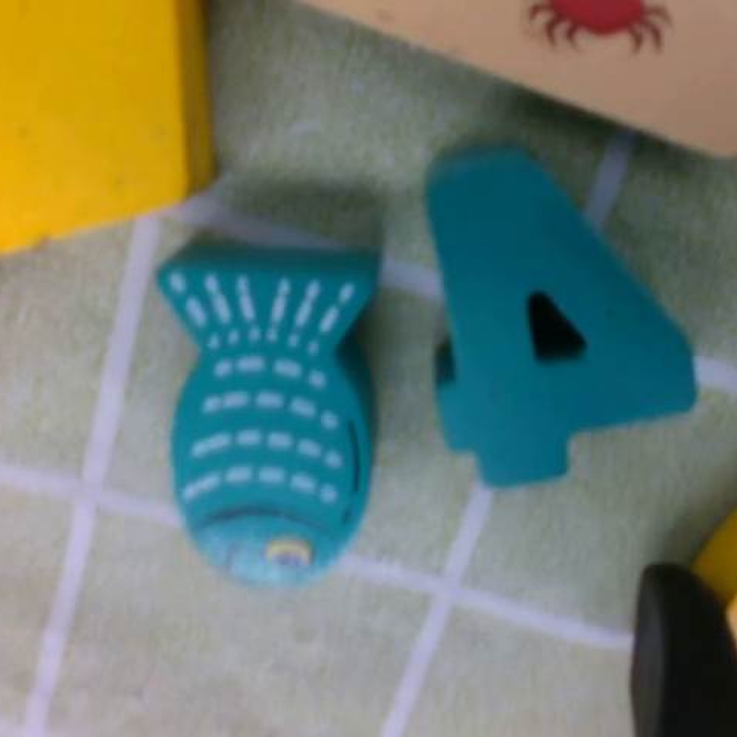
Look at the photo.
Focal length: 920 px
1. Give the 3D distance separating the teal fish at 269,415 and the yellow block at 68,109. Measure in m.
approx 0.042 metres
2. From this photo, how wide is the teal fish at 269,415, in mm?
roughly 25 millimetres
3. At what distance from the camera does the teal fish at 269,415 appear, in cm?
The camera is 11.7 centimetres from the teal fish at 269,415.
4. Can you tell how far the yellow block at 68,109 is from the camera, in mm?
Approximately 102 millimetres.
